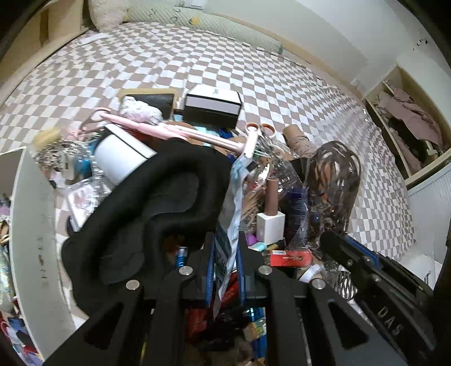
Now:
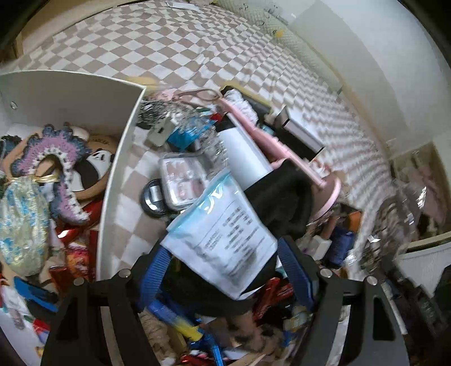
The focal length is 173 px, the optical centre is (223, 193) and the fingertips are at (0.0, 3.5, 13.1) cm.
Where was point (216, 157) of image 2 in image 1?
[94, 172]
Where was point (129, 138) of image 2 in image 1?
[44, 187]
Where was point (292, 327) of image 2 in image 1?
[261, 334]
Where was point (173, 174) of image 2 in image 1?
[79, 203]
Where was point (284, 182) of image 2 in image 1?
[152, 169]
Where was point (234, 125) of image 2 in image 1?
[112, 132]
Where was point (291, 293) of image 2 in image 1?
[233, 295]
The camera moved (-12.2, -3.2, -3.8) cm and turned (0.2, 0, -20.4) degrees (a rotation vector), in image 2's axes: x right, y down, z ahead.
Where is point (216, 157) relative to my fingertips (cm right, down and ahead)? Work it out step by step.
Same point in image 1: (94, 172)
Lens distortion: too large to triangulate
Estimated depth ≈ 19.7 cm
Right of the camera = (x − centre x) × depth / focal length = (216 − 223) × 19.7 / 173 = -0.8 cm
Down from the camera = (y − centre y) × depth / focal length = (157 − 193) × 19.7 / 173 = -4.1 cm
From the fingertips = (right, down, depth) − fingertips = (-0.8, -4.1, 19.7) − (0.0, 3.5, 13.1) = (-0.8, -7.6, 6.6) cm
Between the fingers? no
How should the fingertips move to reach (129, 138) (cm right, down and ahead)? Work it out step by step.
Same point in image 1: (44, 187)
Lens distortion: too large to triangulate
Estimated depth ≈ 14.8 cm
Right of the camera ≈ -9.3 cm
Down from the camera ≈ -5.4 cm
From the fingertips = (right, down, depth) − fingertips = (-9.3, -5.4, 14.8) − (0.0, 3.5, 13.1) = (-9.3, -8.9, 1.7) cm
Between the fingers? no
